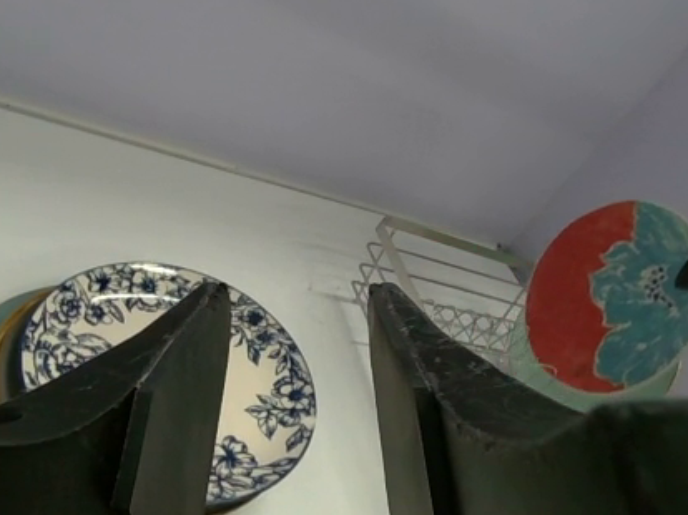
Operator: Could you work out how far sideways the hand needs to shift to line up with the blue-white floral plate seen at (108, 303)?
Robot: It comes to 0.155 metres left.
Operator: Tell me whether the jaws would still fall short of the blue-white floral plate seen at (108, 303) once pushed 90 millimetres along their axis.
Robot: Yes
